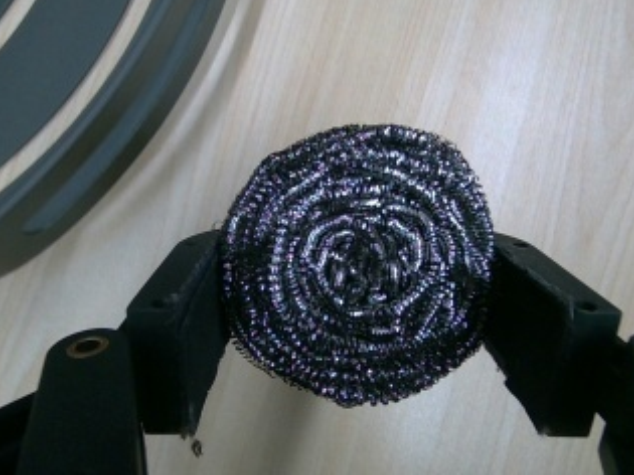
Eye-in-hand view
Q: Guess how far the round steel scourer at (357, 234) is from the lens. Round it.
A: ~7 centimetres
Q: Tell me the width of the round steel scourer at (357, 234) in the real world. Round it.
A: ~5 centimetres
